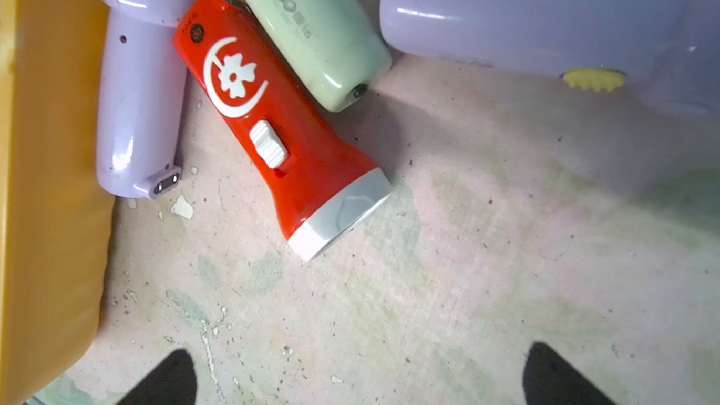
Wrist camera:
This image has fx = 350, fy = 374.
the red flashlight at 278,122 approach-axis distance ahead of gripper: 0.073 m
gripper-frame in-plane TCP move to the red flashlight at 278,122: left 0.030 m, up 0.036 m
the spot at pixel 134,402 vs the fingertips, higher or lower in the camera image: lower
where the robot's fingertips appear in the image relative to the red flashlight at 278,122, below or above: below
